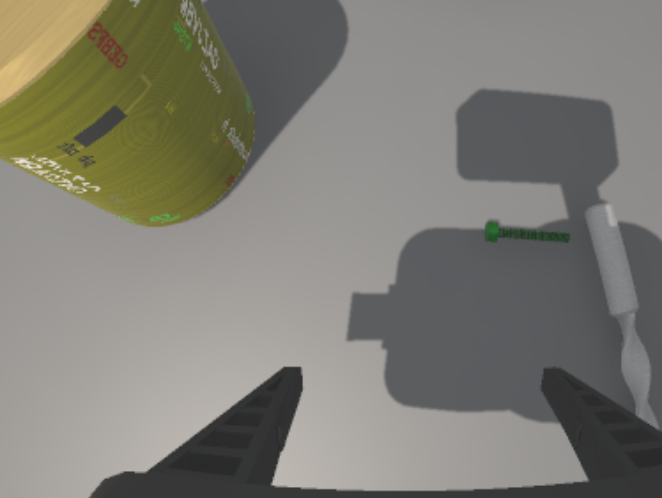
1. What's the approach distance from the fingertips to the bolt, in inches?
2.3
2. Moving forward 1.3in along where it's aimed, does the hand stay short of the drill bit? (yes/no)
yes
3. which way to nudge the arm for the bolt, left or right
right
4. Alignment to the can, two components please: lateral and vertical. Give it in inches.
2.7 left / 3.1 up
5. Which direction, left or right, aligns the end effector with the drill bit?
right
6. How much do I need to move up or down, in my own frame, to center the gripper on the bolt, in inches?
1.1 up
